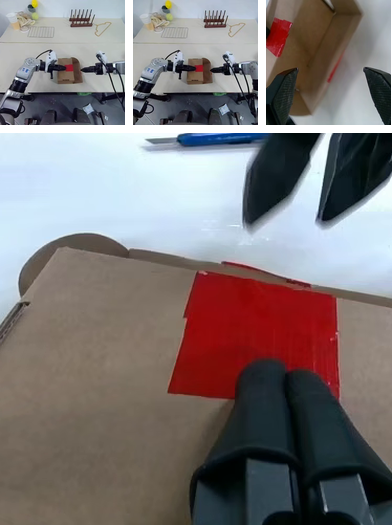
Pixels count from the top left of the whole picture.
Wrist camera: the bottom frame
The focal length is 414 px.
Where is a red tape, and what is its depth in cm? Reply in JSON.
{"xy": [261, 331], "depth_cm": 12.3}
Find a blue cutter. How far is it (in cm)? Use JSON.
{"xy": [220, 135], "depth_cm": 32.5}
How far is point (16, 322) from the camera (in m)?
0.116
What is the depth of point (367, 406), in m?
0.112
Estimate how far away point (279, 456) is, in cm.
6.4
